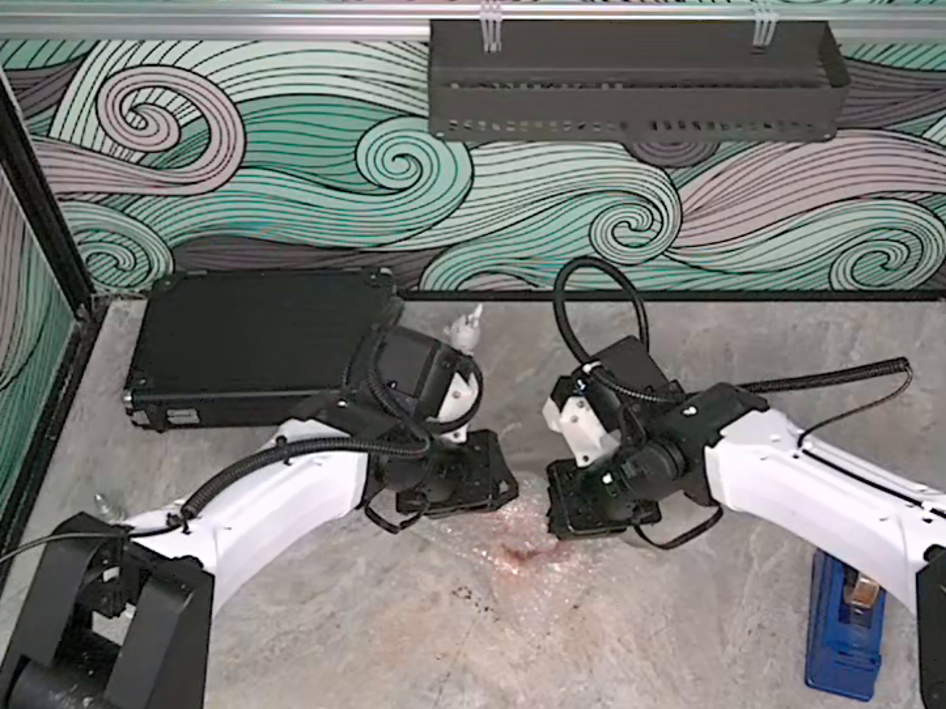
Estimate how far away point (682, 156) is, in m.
1.128
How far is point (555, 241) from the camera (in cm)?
121.3
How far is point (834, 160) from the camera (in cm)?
112.5
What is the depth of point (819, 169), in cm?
113.6
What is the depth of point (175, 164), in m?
1.128
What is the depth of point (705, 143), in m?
1.118
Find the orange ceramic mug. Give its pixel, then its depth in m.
(516, 552), 0.882 m
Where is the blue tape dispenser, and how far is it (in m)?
(843, 653), 0.858 m
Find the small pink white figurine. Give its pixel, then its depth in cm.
(463, 332), 109.8 cm
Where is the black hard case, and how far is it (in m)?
(225, 331), 1.134 m
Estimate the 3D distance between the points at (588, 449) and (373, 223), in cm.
48.5
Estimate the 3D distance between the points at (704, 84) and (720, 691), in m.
0.600
